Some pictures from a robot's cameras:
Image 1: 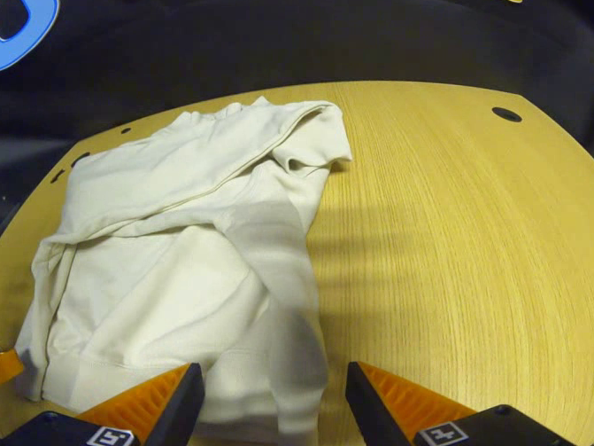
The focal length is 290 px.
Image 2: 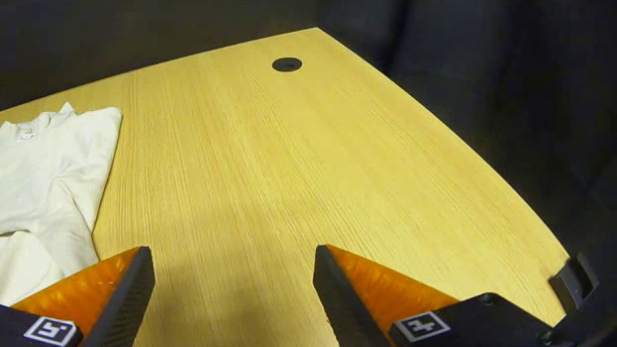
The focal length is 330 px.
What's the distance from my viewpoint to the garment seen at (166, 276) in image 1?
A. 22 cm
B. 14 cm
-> A
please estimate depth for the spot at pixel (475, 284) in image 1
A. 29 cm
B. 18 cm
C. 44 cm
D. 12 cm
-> B
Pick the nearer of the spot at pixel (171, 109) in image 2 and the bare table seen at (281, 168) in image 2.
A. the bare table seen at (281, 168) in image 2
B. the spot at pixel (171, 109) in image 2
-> A
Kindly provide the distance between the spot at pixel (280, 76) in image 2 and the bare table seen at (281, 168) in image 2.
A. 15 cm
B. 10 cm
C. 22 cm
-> C
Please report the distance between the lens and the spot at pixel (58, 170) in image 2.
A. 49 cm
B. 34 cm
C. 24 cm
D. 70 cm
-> B
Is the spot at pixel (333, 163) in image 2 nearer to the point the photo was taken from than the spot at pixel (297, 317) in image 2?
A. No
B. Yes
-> A
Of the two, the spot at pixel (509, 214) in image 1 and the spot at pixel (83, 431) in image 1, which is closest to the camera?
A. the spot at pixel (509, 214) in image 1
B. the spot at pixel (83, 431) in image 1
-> B
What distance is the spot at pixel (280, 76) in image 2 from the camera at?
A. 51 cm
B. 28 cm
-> A
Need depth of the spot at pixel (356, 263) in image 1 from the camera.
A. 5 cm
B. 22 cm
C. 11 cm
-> B
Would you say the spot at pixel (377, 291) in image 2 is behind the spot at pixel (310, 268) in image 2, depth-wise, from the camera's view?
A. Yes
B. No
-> B
